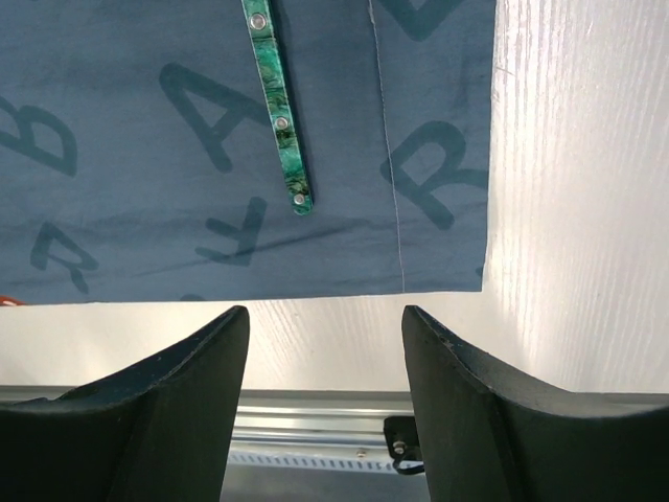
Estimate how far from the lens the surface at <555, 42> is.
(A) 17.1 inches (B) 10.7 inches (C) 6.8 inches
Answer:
C
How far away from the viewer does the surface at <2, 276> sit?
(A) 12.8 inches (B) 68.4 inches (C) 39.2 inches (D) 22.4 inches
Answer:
A
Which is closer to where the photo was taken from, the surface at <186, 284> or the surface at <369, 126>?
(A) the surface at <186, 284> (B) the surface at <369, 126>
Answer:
B
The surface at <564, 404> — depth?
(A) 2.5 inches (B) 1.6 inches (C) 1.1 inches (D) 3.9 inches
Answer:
A
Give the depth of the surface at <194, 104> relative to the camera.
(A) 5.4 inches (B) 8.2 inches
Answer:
B
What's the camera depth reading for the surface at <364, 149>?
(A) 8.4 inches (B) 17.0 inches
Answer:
A
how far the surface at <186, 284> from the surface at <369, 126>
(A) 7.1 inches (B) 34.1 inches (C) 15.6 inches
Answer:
A
